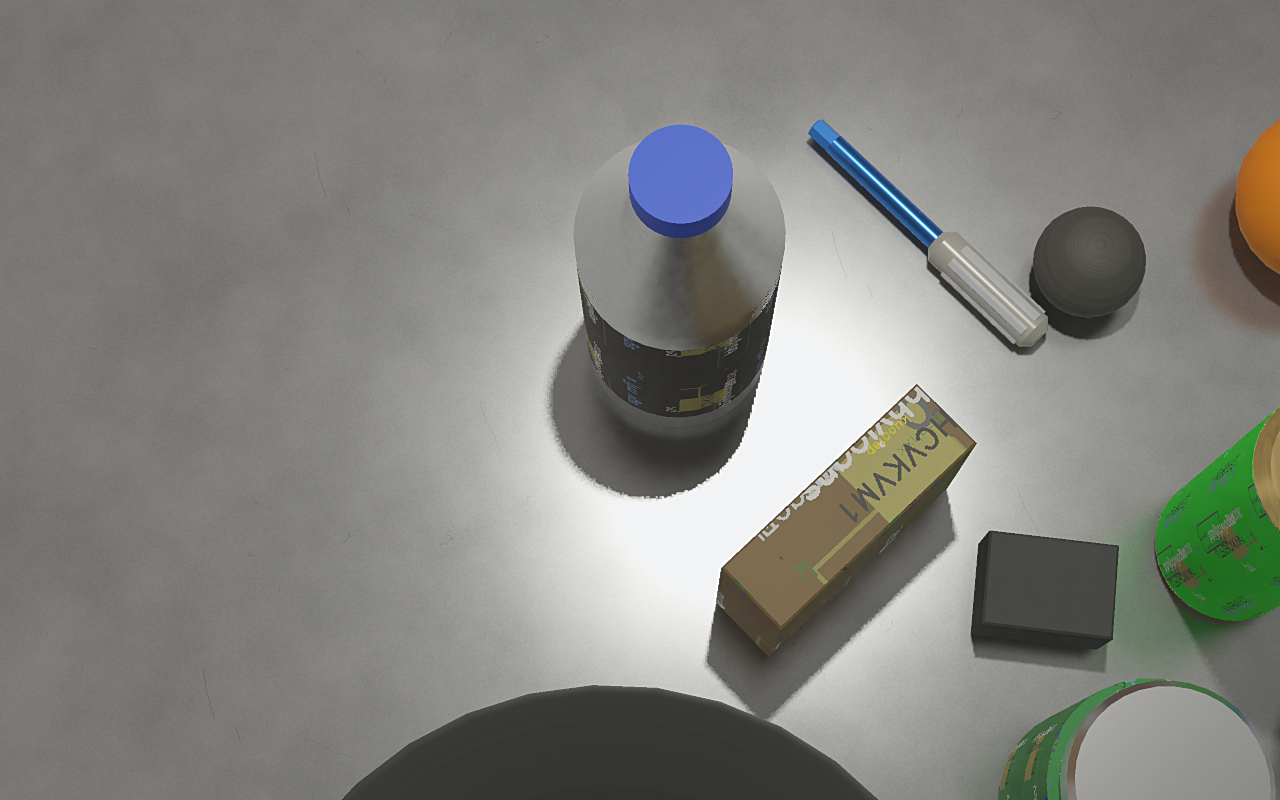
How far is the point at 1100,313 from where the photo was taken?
2.408ft

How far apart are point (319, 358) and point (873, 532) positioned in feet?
0.730

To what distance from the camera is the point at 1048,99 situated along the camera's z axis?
0.776m

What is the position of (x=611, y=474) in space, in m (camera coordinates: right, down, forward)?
(-0.010, 0.027, 0.743)

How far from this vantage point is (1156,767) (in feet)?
1.967

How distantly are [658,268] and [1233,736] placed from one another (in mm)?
218

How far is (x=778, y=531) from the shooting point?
0.661 metres

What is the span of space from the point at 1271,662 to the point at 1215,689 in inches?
0.88

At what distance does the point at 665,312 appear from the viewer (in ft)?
2.044

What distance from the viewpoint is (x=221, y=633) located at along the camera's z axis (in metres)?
0.731

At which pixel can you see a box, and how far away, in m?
(842, 520), 0.662 m

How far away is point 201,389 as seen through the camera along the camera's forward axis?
75.3 centimetres

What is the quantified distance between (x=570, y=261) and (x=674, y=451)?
0.082 m

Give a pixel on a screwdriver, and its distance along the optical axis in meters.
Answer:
(946, 249), 0.747 meters

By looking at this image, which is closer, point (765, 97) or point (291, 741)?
point (291, 741)

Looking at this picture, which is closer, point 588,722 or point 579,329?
point 588,722

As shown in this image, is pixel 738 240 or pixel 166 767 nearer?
pixel 738 240

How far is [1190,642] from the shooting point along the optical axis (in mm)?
726

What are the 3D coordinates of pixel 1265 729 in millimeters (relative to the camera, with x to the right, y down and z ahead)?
(219, 115, 718)
